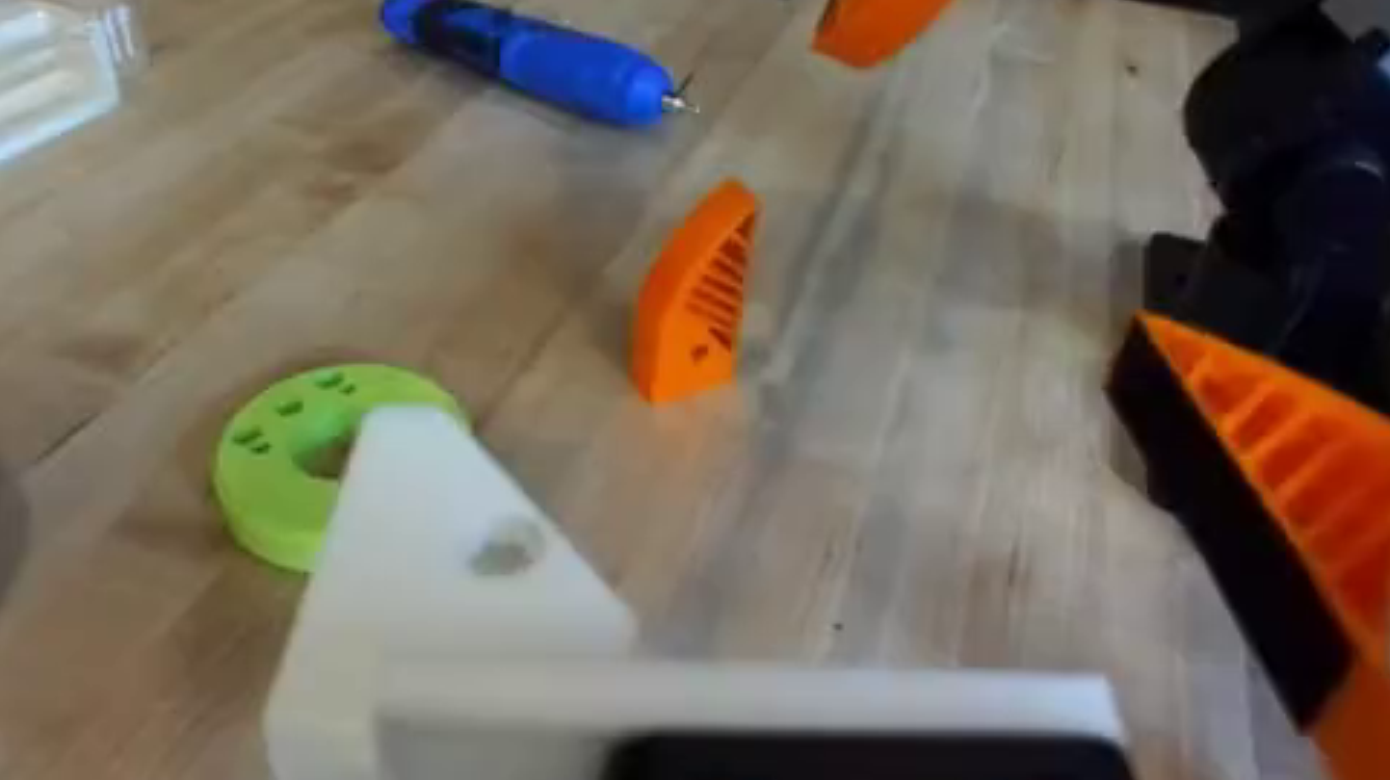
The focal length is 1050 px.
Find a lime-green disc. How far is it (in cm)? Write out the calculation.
Location: (296, 426)
Edges: (231, 530), (398, 370)
Apparent size = sqrt((398 - 231)**2 + (530 - 370)**2) = 231 px
Actual size ~ 8.4 cm
Distance from the camera = focal length * actual size / apparent size = 1050 * 8.4 / 231 = 38.2 cm
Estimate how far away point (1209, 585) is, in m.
0.371
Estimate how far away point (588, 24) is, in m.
0.746
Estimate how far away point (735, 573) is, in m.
0.360
